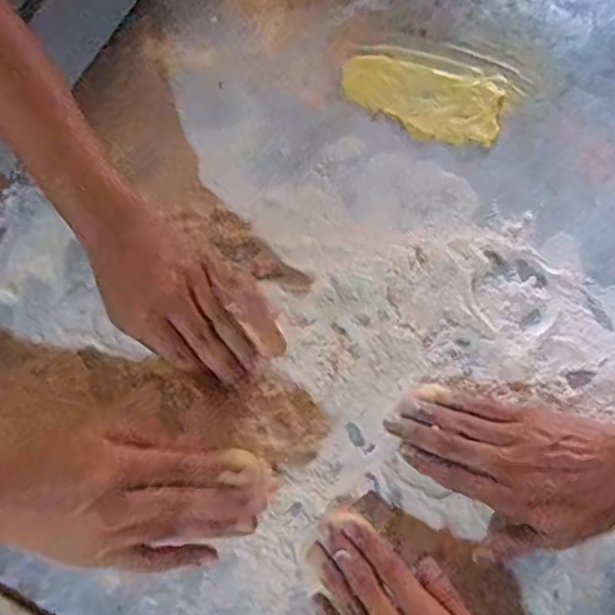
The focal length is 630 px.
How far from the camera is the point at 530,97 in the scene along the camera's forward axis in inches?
21.07

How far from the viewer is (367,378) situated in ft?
1.66

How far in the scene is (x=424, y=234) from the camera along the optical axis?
0.53 m

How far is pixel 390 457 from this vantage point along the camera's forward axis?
492mm

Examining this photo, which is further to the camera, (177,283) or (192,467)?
(177,283)

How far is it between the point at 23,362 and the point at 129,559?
0.690ft

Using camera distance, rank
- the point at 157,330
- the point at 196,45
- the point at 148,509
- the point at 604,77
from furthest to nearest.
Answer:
the point at 196,45 > the point at 604,77 > the point at 157,330 > the point at 148,509

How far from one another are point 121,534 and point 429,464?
0.21 meters

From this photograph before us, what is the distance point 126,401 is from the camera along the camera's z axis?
52.3cm

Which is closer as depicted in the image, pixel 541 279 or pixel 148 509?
pixel 148 509

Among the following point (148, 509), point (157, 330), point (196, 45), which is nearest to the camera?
point (148, 509)

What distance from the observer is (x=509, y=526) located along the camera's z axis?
1.460 ft

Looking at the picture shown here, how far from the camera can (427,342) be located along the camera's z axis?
50.9 centimetres

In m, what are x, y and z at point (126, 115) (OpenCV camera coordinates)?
(-0.168, -0.182, 0.599)

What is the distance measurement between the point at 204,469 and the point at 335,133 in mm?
311

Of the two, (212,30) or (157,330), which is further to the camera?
(212,30)

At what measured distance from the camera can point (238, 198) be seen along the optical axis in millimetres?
564

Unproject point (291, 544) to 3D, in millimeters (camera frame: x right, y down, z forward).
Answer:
(-10, 174, 485)

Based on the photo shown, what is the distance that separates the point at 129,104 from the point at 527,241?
390 millimetres

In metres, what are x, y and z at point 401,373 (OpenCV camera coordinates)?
(0.077, 0.052, 0.506)

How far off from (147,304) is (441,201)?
257 mm

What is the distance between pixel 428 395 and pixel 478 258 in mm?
125

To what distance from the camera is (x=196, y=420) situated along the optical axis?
512mm
